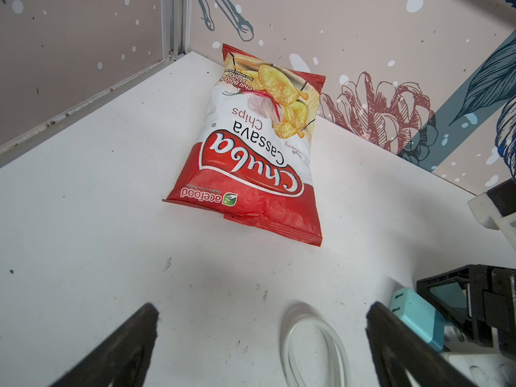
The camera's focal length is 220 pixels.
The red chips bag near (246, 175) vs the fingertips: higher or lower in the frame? Higher
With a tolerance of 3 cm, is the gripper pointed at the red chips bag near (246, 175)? Yes
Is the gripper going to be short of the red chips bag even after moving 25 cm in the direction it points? No
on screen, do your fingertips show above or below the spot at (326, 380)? Above
